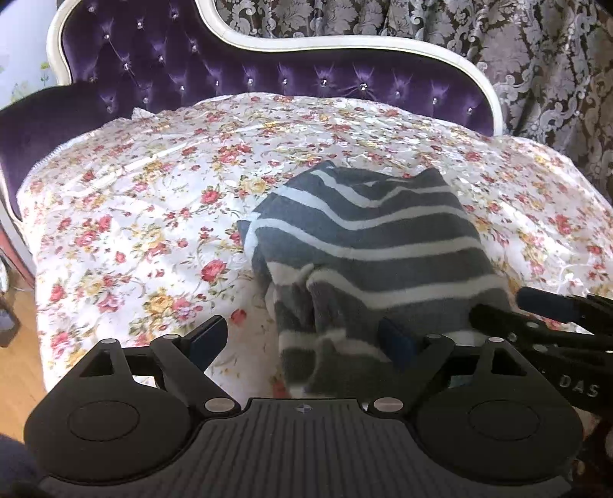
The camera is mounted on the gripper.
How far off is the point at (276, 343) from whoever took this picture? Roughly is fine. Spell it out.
Eighteen centimetres.

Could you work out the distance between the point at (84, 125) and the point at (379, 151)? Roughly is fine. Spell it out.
Sixty-eight centimetres.

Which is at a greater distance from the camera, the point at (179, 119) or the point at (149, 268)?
The point at (179, 119).

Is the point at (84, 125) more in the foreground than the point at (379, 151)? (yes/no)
No.

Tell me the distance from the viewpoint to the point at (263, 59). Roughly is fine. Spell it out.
Fifty-nine centimetres.

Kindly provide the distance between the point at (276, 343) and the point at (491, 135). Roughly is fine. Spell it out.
Seventy-seven centimetres.

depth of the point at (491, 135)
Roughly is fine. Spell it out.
Fifty-nine centimetres.

